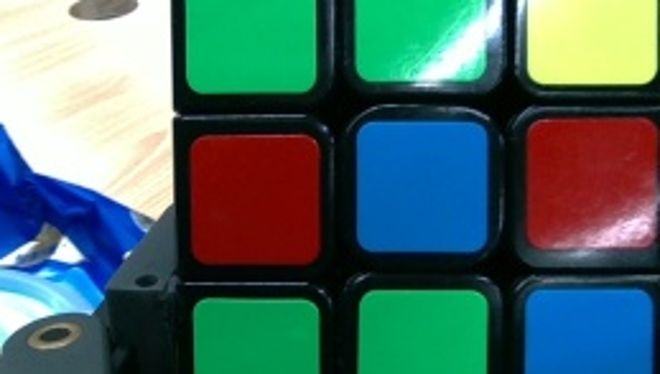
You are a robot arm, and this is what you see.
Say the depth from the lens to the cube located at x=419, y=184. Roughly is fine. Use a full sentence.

The z-distance from the camera to the cube located at x=419, y=184 is 7 cm.

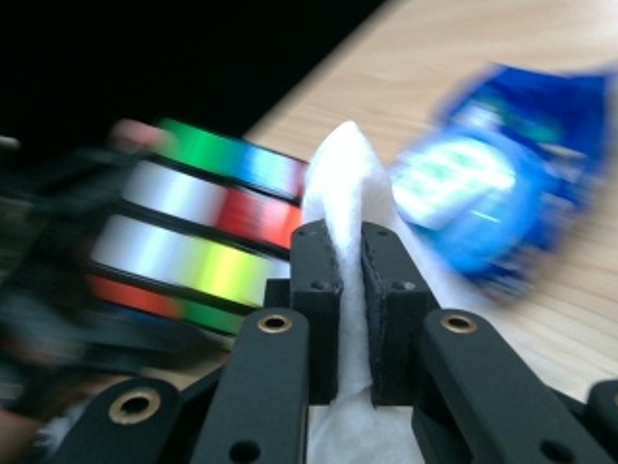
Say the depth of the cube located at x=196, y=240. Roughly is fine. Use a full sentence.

The z-distance from the camera to the cube located at x=196, y=240 is 17 cm.

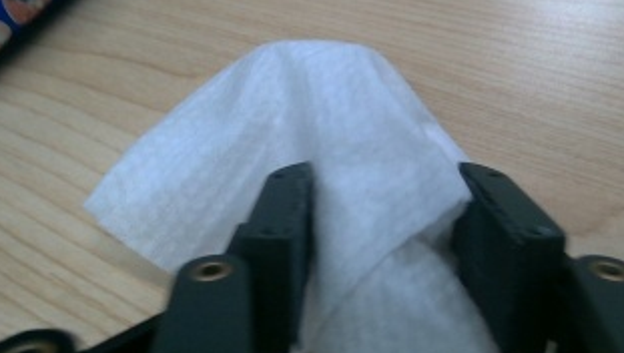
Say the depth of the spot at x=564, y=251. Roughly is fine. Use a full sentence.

The z-distance from the camera to the spot at x=564, y=251 is 7 cm.

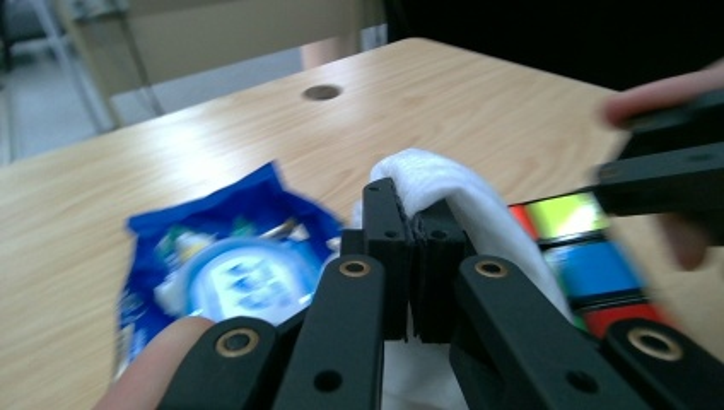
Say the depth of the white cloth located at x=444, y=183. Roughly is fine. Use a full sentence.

The z-distance from the camera to the white cloth located at x=444, y=183 is 10 cm.

